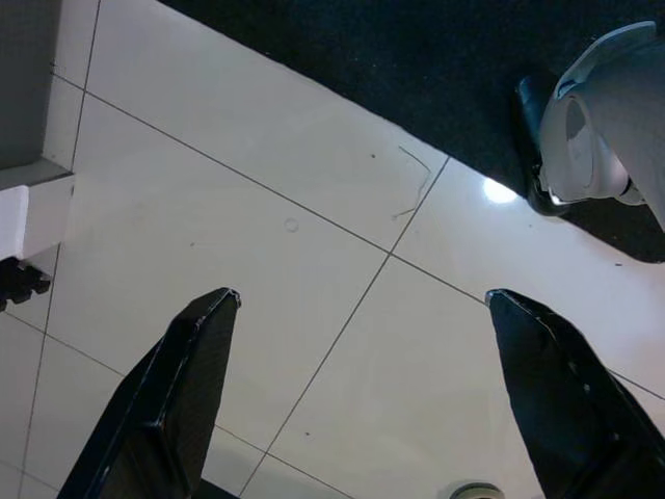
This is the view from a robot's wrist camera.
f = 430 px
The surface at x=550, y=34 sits 20.4 inches from the camera.
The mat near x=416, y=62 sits 22.3 inches from the camera.
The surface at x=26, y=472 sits 40.7 inches from the camera.
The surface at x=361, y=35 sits 22.3 inches from the camera.
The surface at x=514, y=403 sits 3.8 inches from the camera.
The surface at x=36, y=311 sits 34.9 inches from the camera.
